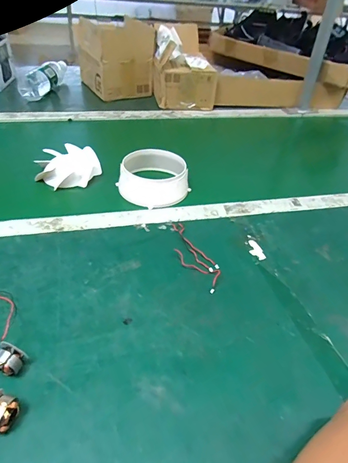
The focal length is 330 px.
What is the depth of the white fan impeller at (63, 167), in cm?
61.5
